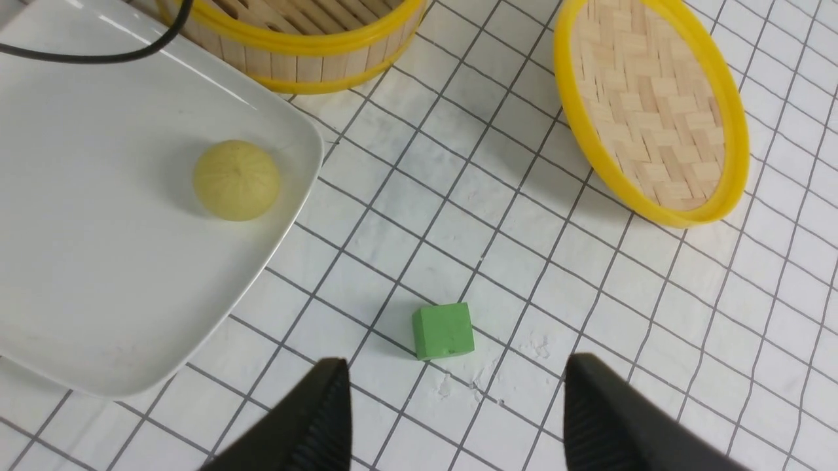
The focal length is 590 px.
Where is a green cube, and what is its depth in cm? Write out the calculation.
Position in the image: (443, 335)
Edges: (414, 335), (471, 326)
Size in pixels = √((471 - 414)² + (335 - 326)²) = 58 px
Physical size ≈ 4.0 cm
Distance = focal length · physical size / size in pixels = 590 · 4.0 / 58 = 40.7 cm
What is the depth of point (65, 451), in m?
0.36
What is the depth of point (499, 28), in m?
0.54
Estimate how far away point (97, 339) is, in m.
0.39
